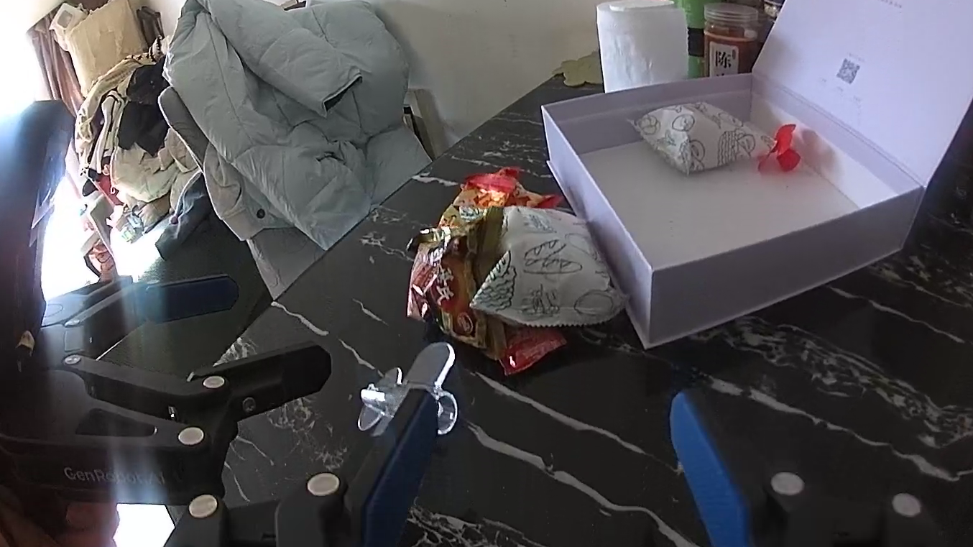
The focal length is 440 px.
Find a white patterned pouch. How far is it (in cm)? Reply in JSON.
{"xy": [551, 277], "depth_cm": 23.6}
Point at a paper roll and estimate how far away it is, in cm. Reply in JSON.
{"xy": [643, 39], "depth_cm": 35.1}
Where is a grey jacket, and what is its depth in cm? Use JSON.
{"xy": [288, 95], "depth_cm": 66.8}
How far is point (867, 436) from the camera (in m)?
0.18
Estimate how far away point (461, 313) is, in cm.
23.8
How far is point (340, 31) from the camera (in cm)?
75.2
